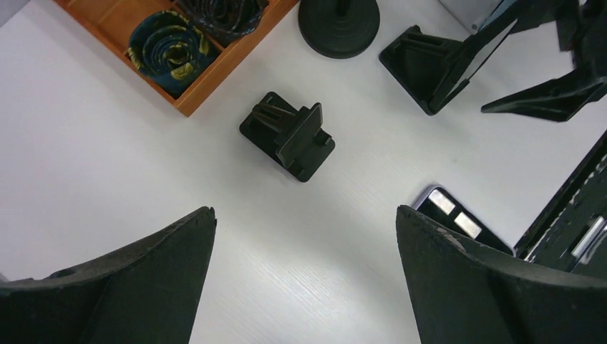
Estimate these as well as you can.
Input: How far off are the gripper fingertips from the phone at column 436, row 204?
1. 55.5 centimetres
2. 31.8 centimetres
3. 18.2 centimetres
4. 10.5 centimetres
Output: 2
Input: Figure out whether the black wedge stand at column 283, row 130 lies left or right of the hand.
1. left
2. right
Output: 1
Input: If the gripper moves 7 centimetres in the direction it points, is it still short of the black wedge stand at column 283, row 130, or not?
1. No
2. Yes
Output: 2
